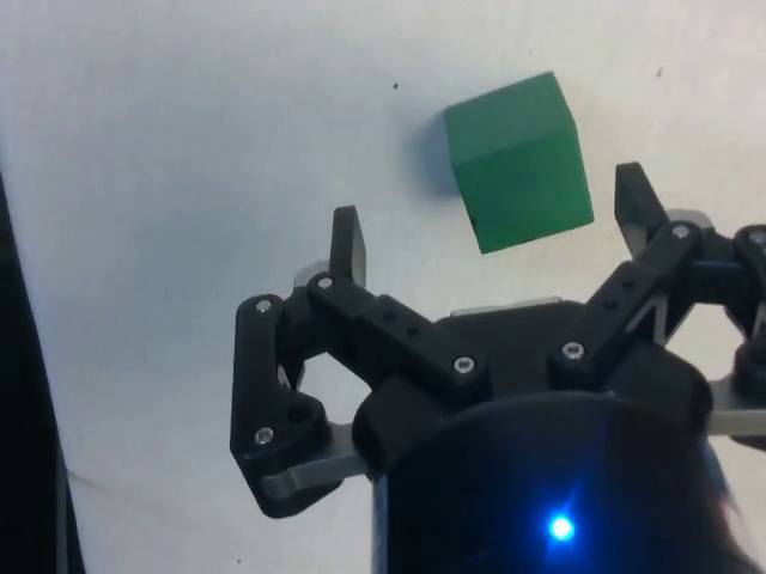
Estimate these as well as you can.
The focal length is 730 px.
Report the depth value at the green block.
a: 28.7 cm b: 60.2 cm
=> a
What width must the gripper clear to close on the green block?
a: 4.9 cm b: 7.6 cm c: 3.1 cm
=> a
